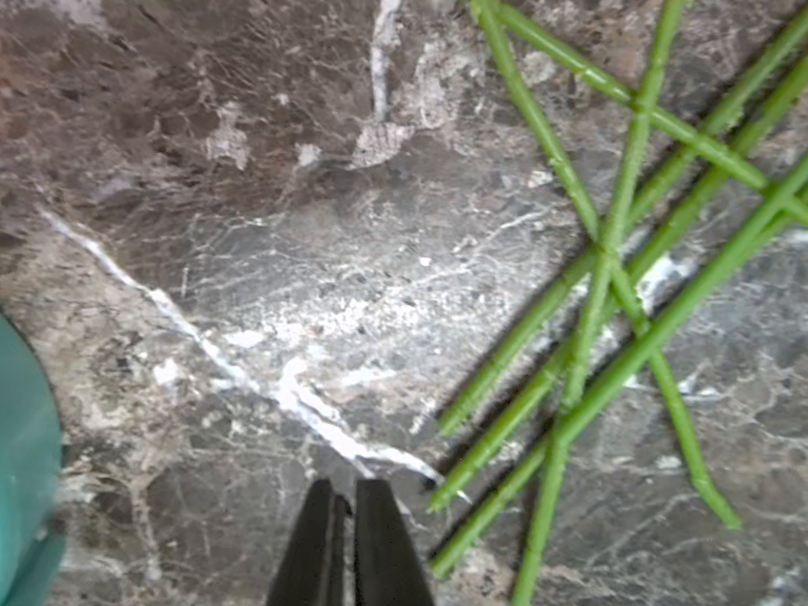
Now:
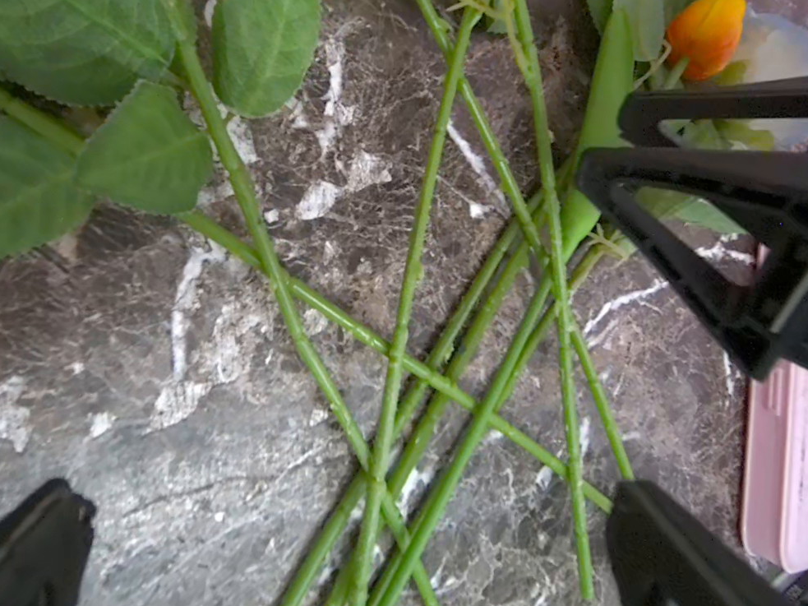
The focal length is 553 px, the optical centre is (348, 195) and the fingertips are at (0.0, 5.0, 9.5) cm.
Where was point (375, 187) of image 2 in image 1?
out of view
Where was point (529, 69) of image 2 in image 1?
out of view
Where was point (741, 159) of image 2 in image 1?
out of view
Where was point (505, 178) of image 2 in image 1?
out of view
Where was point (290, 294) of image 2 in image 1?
[505, 32]
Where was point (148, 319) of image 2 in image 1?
[346, 54]
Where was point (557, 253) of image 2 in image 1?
out of view
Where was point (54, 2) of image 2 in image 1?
out of view
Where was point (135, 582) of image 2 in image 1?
[346, 301]
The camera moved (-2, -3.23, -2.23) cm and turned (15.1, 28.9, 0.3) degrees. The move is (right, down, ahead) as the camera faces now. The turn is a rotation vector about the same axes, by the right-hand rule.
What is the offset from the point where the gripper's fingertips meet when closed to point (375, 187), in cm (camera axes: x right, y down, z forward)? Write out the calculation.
Same point in image 1: out of view, so can't triangulate
Depth by eye ≈ 21.5 cm
Right of the camera = (x − centre x) × depth ÷ focal length = (375 − 348) × 21.5 ÷ 553 = 1.0 cm
Down from the camera = (y − centre y) × depth ÷ focal length = (187 − 195) × 21.5 ÷ 553 = -0.3 cm
Offset = (right, down, depth) − fingertips = (1.0, -0.3, 21.5) − (0.0, 5.0, 9.5) = (1.0, -5.3, 12.0) cm
Would the fingertips close on that exact spot? no
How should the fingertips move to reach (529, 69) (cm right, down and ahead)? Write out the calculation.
Same point in image 1: out of view, so can't triangulate
Depth by eye ≈ 21.3 cm
Right of the camera ≈ 7.0 cm
Down from the camera ≈ -4.6 cm
Offset = (right, down, depth) − fingertips = (7.0, -4.6, 21.3) − (0.0, 5.0, 9.5) = (7.0, -9.6, 11.8) cm
Would the fingertips close on that exact spot? no
